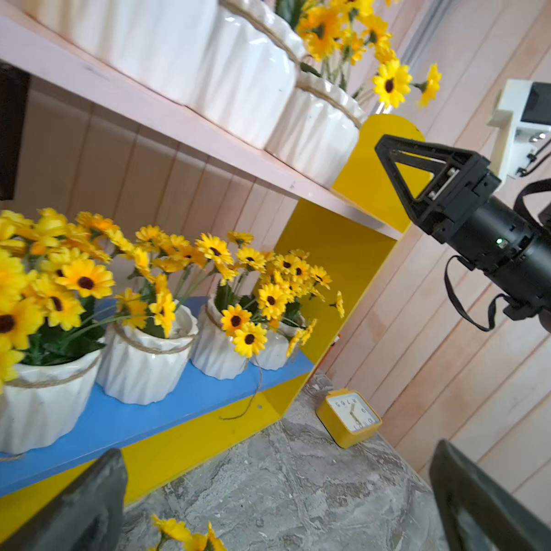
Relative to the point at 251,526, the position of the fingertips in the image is higher.
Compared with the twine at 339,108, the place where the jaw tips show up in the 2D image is lower.
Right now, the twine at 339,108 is 30.5 centimetres from the gripper tips.
